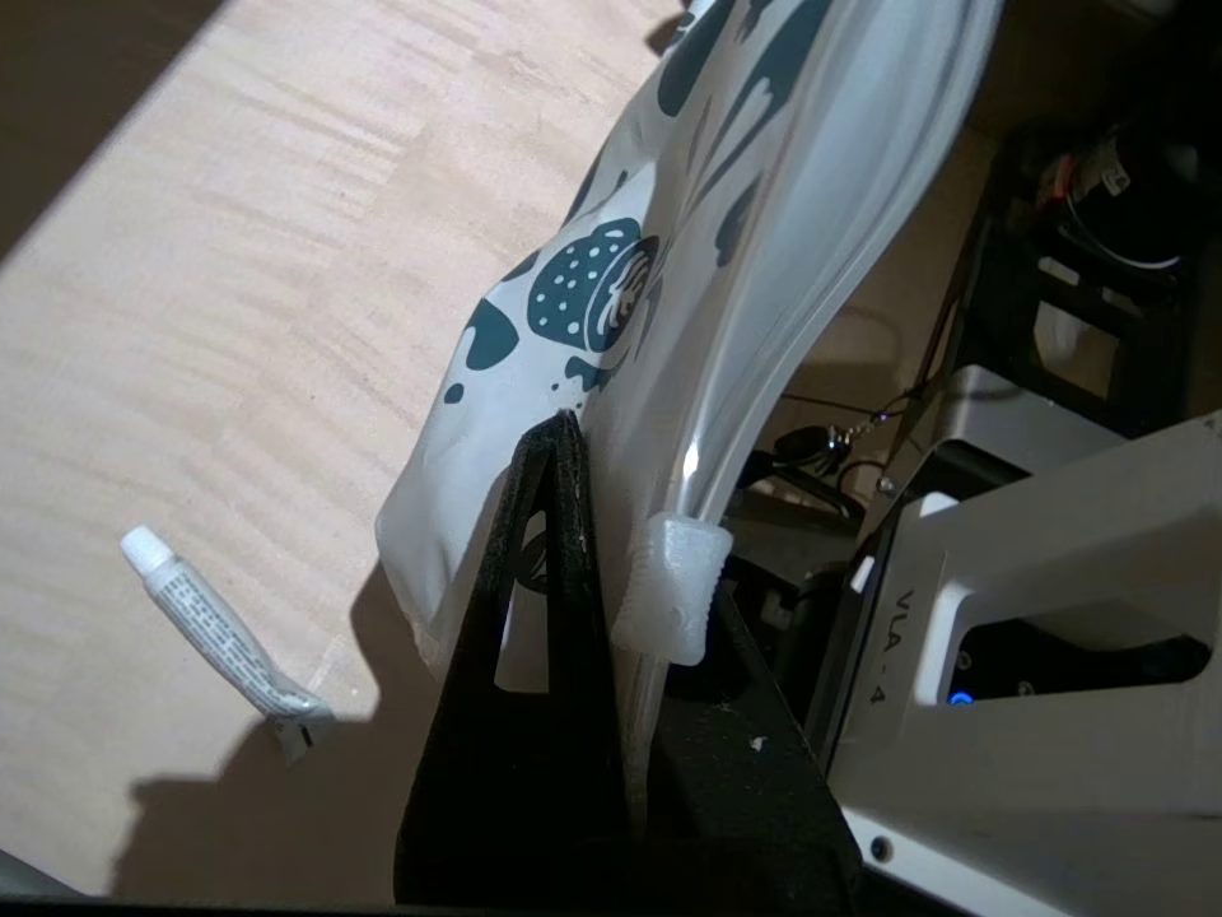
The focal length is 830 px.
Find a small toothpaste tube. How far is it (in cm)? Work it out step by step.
Location: (224, 637)
Edges: (131, 530), (308, 731)
Size in the image = sqrt((308 - 131)^2 + (731 - 530)^2) = 268 px
Physical size: about 7.0 cm
Distance = focal length * physical size / size in the image = 830 * 7.0 / 268 = 21.7 cm
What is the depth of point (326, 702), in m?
0.22
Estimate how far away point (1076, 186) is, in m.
0.50
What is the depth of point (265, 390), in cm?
24.4
